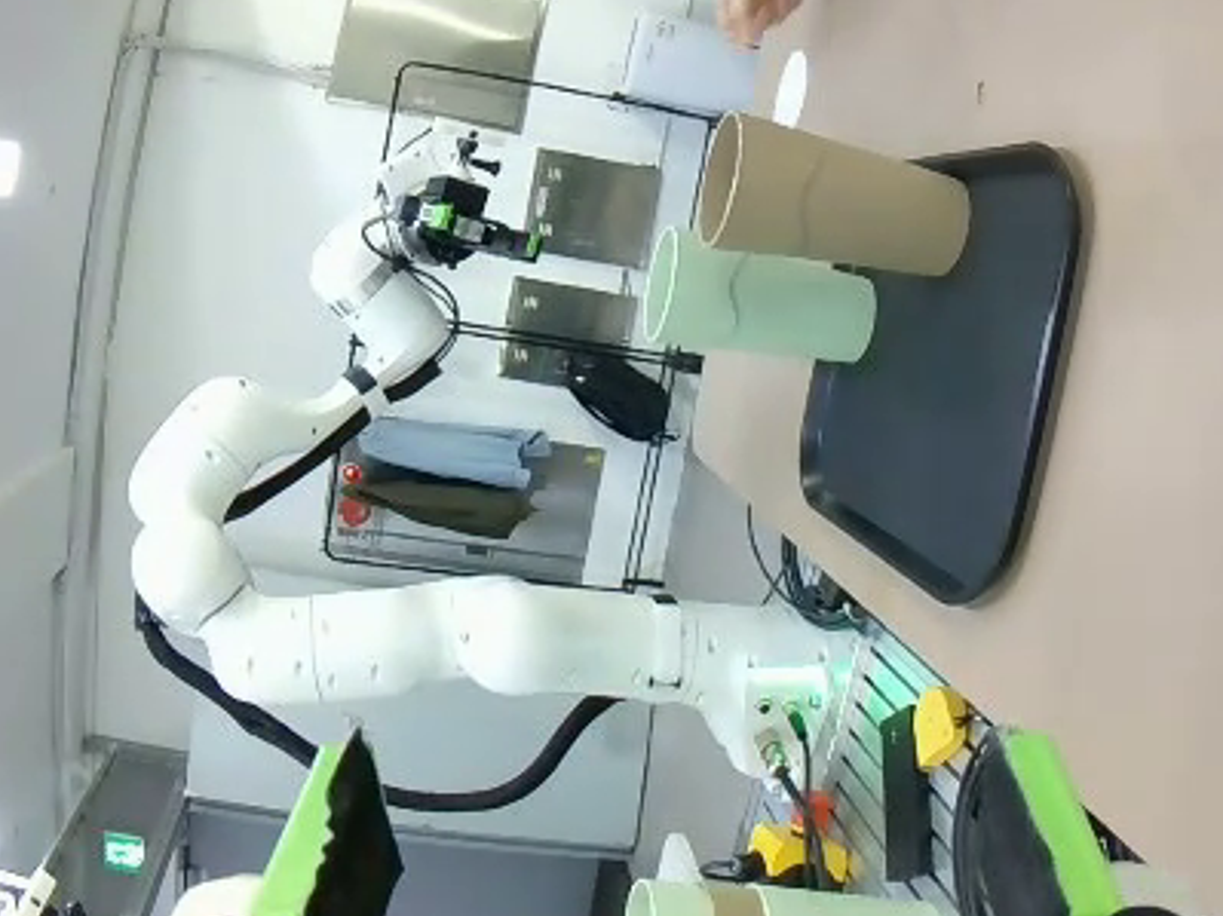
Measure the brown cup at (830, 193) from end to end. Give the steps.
Physical size: about 16.7 cm
Endpoints: (706, 178), (968, 211)
Size in pixels = sqrt((968 - 706)^2 + (211 - 178)^2) = 264 px
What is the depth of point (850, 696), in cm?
106.0
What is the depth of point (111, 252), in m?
3.880
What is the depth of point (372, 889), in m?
0.128
